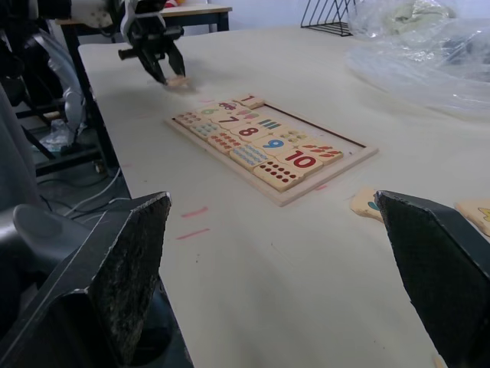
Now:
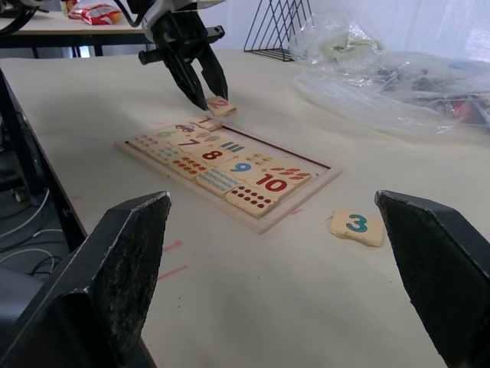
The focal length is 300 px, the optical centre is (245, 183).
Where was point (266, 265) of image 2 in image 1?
[280, 234]
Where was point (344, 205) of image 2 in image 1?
[370, 185]
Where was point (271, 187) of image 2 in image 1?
[299, 163]
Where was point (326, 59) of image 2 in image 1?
[387, 31]
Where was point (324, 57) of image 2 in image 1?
[385, 30]
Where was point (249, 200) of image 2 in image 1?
[275, 174]
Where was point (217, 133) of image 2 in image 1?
[257, 111]
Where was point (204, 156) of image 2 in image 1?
[240, 132]
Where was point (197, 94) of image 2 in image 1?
moved
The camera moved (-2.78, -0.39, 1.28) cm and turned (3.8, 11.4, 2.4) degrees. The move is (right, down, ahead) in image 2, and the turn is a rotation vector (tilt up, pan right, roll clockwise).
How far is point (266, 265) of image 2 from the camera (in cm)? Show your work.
Match in image 1: (280, 234)
Lens distortion: small
With the camera's turn undone = (280, 234) rotated by (-3.8, -11.4, -2.4) degrees = (223, 254)
Parallax in x = 223 - 266 = -43 px
Pixels from centre = 223 - 245 = -22 px
Depth = (focal length × move right - pixels from centre × move ahead) / parallax = (300 × (-2.78) - (-22) × 1.28) / (-43) = (-834 - (-28.16)) / (-43) = -805.84 / (-43) = 18.7 cm
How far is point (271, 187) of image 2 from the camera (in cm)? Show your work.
Match in image 1: (299, 163)
Lens distortion: small
With the camera's turn undone = (299, 163) rotated by (-3.8, -11.4, -2.4) degrees = (238, 182)
Parallax in x = 238 - 271 = -33 px
Pixels from centre = 238 - 245 = -7 px
Depth = (focal length × move right - pixels from centre × move ahead) / parallax = (300 × (-2.78) - (-7) × 1.28) / (-33) = (-834 - (-8.96)) / (-33) = -825.04 / (-33) = 25.0 cm
